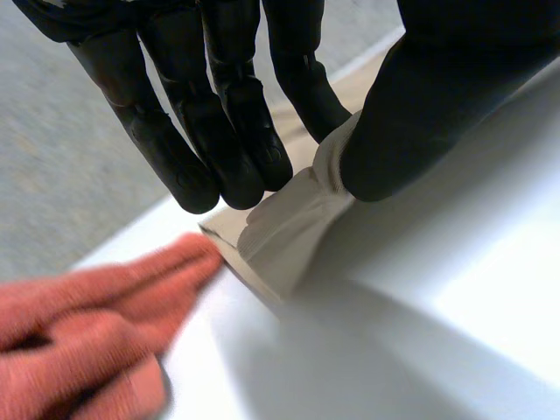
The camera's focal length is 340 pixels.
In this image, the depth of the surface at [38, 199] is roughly 55.8 centimeters.
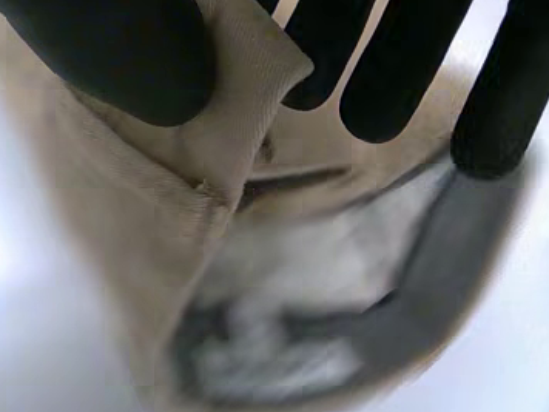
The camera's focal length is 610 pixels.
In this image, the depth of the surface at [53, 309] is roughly 22.0 centimeters.
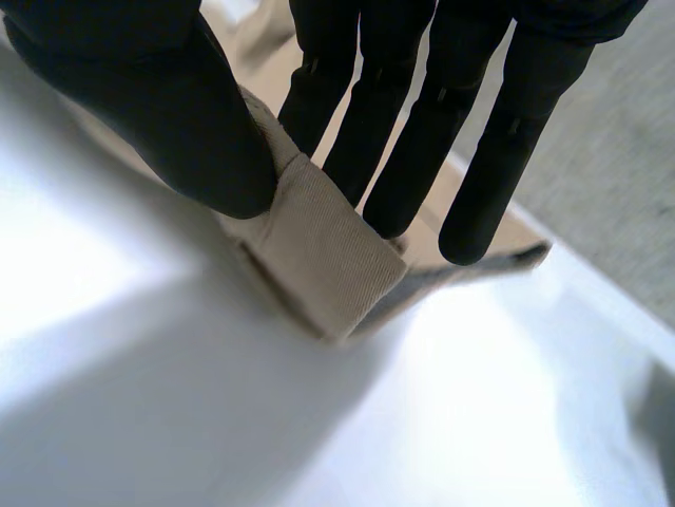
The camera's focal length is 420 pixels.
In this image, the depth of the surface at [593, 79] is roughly 51.6 centimeters.
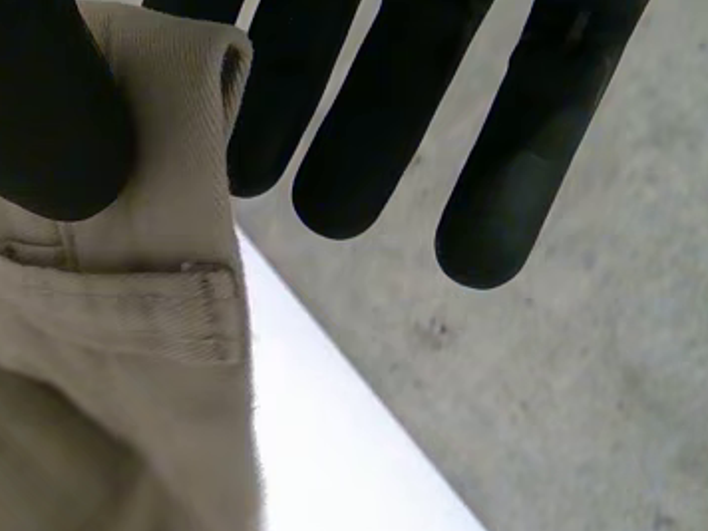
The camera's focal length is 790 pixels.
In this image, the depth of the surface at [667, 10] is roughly 57.2 centimeters.
